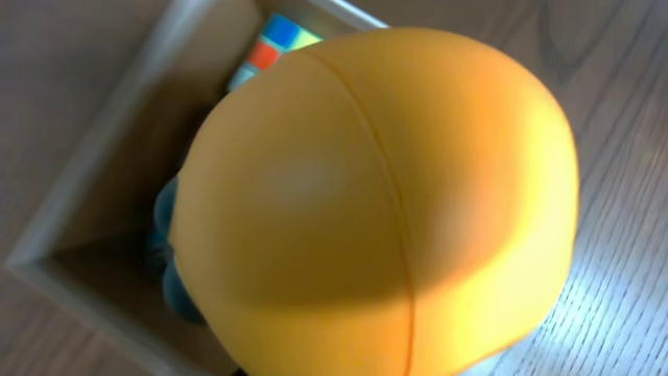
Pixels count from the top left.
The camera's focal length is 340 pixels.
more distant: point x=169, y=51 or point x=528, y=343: point x=528, y=343
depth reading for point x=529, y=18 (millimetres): 253
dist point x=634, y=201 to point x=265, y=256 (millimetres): 290
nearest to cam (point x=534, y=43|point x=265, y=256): point x=265, y=256
